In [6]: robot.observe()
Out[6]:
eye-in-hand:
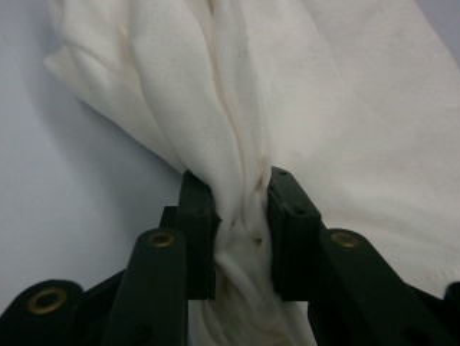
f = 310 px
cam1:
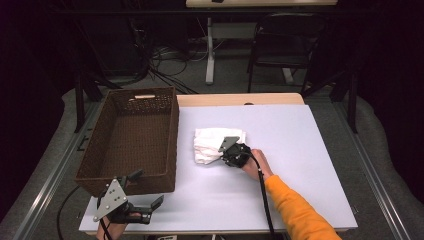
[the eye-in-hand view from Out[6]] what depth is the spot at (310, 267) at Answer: 3.0 in
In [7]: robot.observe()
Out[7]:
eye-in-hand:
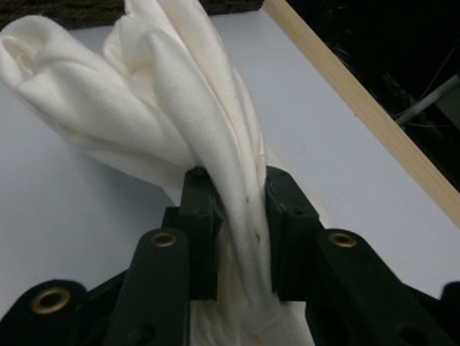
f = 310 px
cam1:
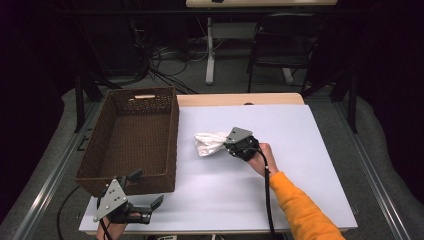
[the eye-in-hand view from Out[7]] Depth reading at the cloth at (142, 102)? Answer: 3.6 in
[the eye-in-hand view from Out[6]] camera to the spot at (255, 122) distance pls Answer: 3.5 in
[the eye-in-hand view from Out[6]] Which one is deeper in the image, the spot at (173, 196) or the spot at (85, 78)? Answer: the spot at (173, 196)
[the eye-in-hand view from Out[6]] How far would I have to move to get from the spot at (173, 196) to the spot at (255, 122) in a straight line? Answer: 1.7 in
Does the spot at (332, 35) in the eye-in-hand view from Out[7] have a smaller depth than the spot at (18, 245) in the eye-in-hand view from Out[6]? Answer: nope
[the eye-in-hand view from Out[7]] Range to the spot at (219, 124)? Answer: 3.6 in
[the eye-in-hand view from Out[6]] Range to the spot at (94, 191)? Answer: 4.1 in
